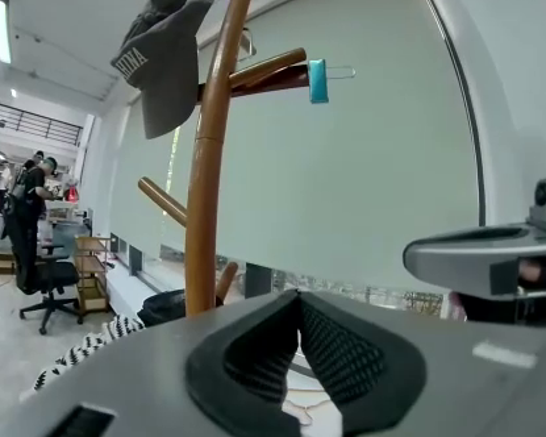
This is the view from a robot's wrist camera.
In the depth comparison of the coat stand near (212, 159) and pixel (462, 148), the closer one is the coat stand near (212, 159).
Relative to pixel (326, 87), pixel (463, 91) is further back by 22.3 cm.
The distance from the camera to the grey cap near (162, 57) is 18.6 cm.
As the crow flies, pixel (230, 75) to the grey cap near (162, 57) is 9.7 cm.
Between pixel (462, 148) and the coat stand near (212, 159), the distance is 71.9 cm.
